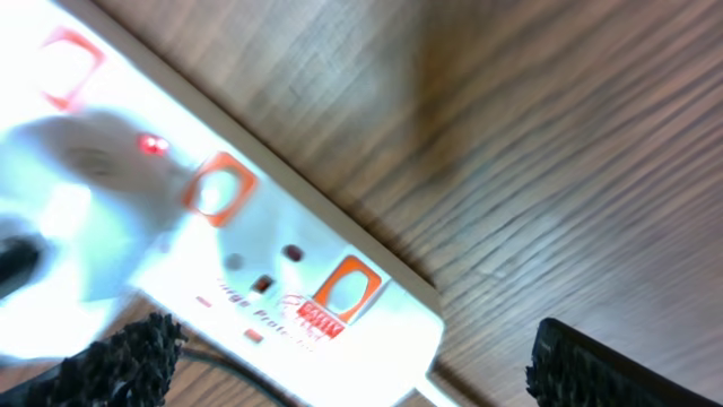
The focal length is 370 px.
- For my depth test, please say which of the spot at pixel (x=519, y=243) and the spot at pixel (x=193, y=334) is the farther object. Tell me briefly.
- the spot at pixel (x=193, y=334)
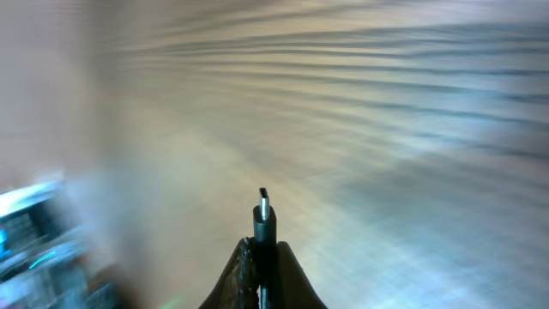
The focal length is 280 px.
- For my depth test, please say which of the spot at pixel (x=235, y=49) and the spot at pixel (x=39, y=63) is the farther object. Tell me briefly.
- the spot at pixel (x=39, y=63)
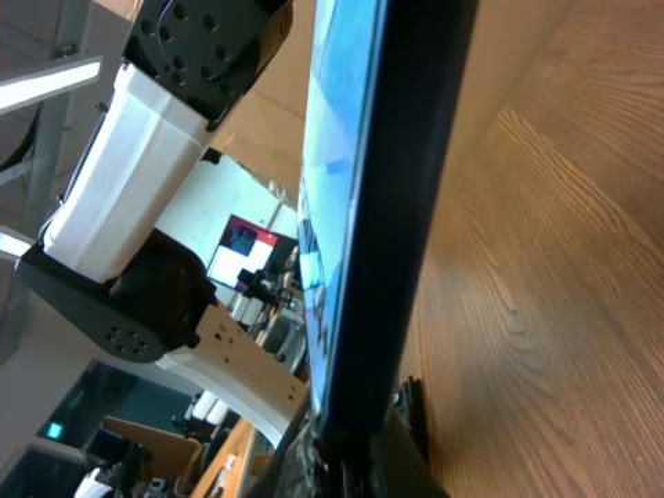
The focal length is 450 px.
- For my depth test, please say which of the spot at pixel (x=234, y=238) and the spot at pixel (x=76, y=123) is the farther object. Tell me briefly.
- the spot at pixel (x=76, y=123)
